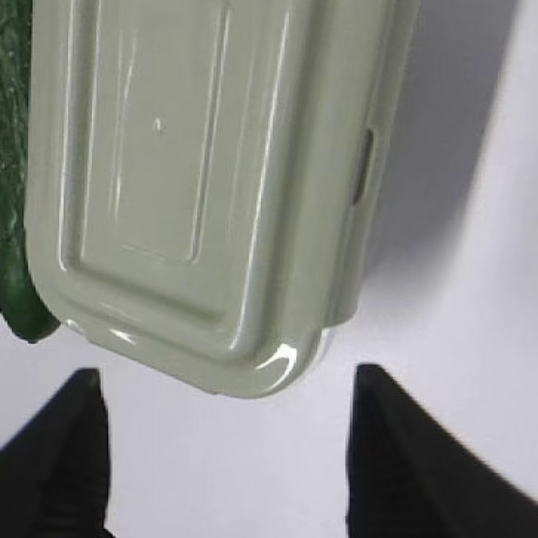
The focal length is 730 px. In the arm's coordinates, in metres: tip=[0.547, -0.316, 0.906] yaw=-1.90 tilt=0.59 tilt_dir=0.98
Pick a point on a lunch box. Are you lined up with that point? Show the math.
Lunch box: pixel (203, 159)
Where the gripper would land: (429, 255)
Offset right in the image ≈ -0.042 m
Offset up in the image ≈ 0.033 m
Image right, in the arm's axes = (cos(yaw), sin(yaw)) = (cos(-1.90), sin(-1.90)) = (-0.323, -0.946)
Image up, in the arm's axes = (-sin(yaw), cos(yaw)) = (0.946, -0.323)
Move = offset right × image right + offset up × image up = -0.042 × (-0.323, -0.946) + 0.033 × (0.946, -0.323) = (0.045, 0.029) m
Goal = tip + move = (0.547, -0.316) + (0.045, 0.029) = (0.592, -0.287) m
Distance to move = √(0.045² + 0.029²) = 0.054 m
Lined up (within 0.02 m)? 0.054 ≥ 0.02, so no
